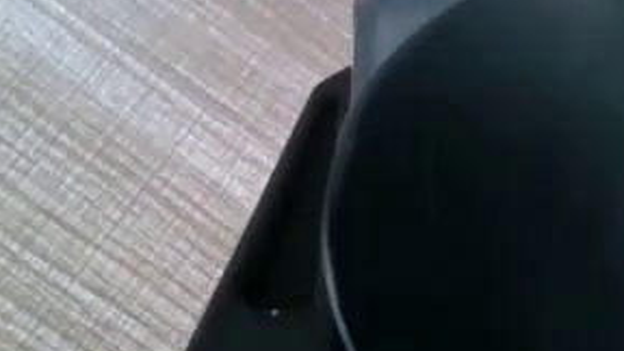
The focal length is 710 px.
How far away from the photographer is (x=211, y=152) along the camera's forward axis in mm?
198

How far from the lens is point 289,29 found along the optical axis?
0.669 feet

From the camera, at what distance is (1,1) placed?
0.20 m

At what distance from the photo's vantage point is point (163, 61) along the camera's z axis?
20.1 centimetres

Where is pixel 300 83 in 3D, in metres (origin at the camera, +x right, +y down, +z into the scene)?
(-0.003, -0.026, 0.201)

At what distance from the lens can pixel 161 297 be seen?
0.630ft

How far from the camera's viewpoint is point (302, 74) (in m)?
0.20

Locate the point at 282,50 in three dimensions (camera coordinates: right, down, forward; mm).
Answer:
(-8, -35, 203)

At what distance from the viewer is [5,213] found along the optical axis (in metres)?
0.19

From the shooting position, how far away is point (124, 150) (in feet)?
0.65

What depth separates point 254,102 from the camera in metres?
0.20

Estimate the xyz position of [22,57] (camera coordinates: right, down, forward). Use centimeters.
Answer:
(-7.6, -3.2, 19.9)
